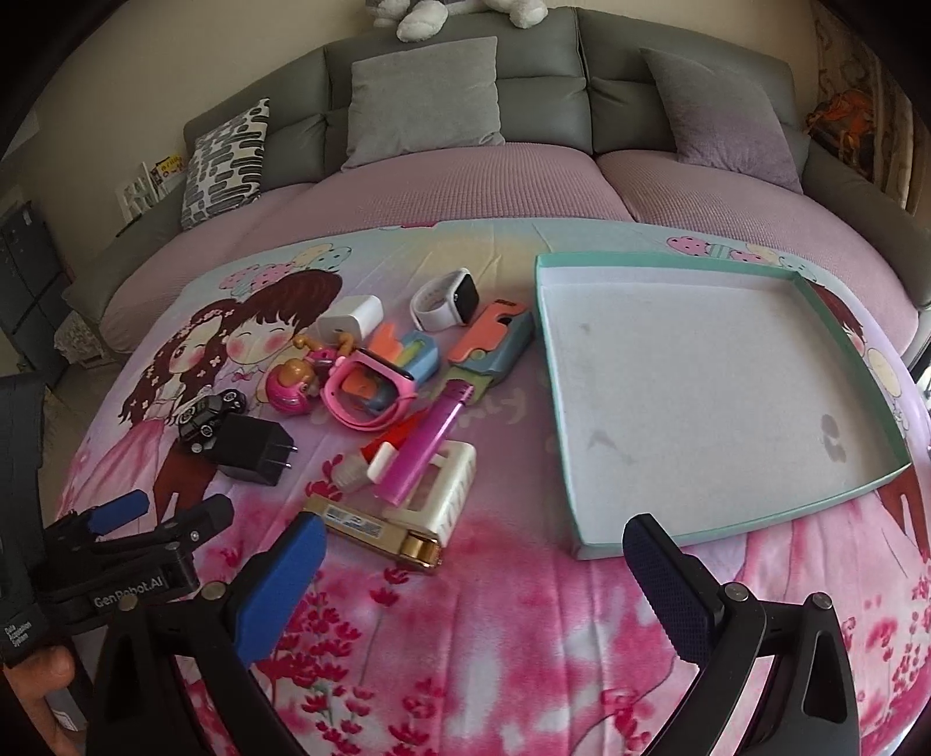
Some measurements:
Prompt: Working right-to-left across the frame, which of the white smartwatch and the car gets handled last, the white smartwatch or the car? Format: JSON
Response: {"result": "the car"}

Prompt: If the car were pushed directly away from the centre of the photo, which way would it move in the image, right or left? Format: JSON
Response: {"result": "left"}

